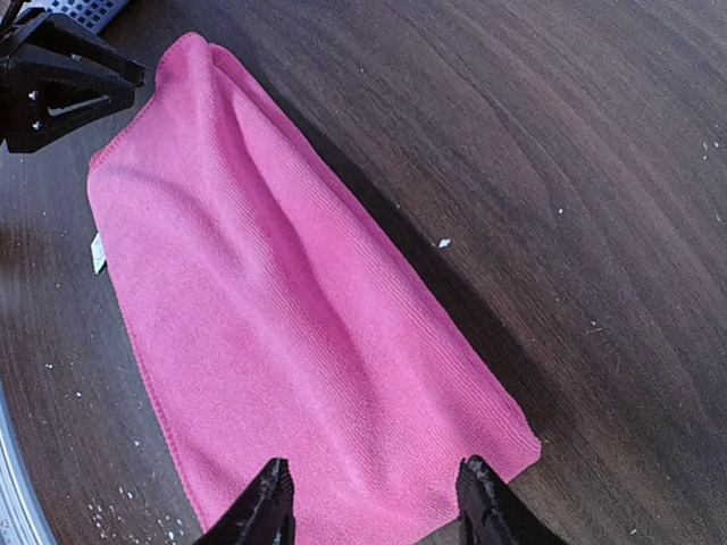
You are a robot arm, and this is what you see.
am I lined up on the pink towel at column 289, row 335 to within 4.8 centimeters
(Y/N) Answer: Y
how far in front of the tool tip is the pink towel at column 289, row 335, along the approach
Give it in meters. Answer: About 0.072 meters along the axis.
